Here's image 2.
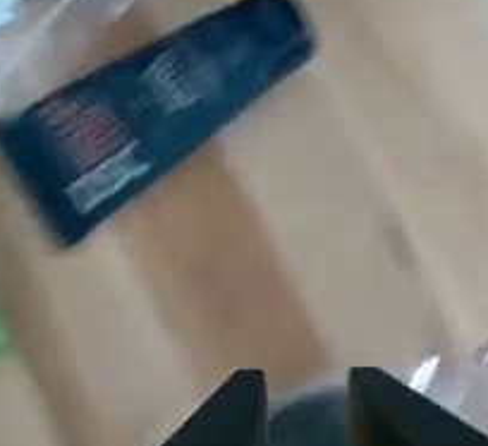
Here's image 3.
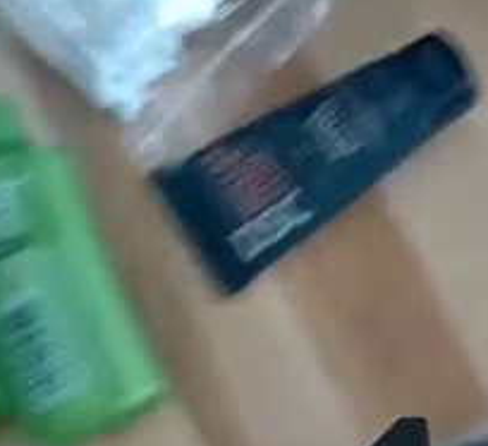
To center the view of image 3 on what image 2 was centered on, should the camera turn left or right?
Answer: Right.
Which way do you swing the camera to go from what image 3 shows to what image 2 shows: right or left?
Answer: Right.
